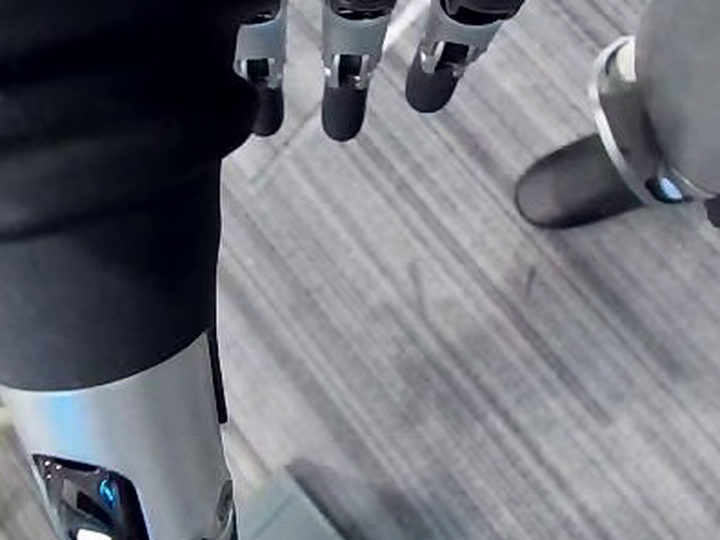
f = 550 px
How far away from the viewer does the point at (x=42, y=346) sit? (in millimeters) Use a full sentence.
The distance between the lens and the point at (x=42, y=346) is 55mm.
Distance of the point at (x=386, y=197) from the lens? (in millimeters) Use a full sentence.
The camera is separated from the point at (x=386, y=197) by 569mm.
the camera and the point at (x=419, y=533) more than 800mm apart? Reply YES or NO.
NO
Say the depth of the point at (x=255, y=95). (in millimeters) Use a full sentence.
The camera sees the point at (x=255, y=95) at a depth of 65mm.
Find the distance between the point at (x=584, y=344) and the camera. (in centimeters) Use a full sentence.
From the lens, the point at (x=584, y=344) is about 53.9cm away.
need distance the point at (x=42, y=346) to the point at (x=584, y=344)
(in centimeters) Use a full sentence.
The estimated distance from the point at (x=584, y=344) to the point at (x=42, y=346) is 53.9cm.
